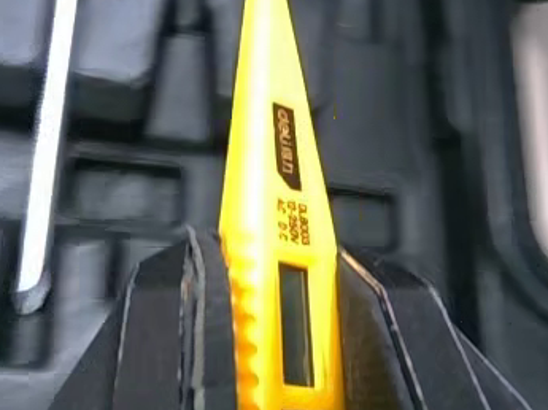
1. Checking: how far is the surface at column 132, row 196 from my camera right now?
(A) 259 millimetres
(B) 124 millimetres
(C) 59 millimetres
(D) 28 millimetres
(B)
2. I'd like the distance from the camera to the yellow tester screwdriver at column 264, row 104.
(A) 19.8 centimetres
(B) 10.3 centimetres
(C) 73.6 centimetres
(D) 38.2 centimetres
(B)
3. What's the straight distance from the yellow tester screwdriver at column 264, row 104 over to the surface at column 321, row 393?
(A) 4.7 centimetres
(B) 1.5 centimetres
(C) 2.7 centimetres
(A)
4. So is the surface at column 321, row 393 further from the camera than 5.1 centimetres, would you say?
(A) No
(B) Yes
(B)
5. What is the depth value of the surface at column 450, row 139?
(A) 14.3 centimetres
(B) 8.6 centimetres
(A)
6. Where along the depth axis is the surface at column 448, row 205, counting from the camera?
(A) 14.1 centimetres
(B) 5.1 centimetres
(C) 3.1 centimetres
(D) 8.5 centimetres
(A)
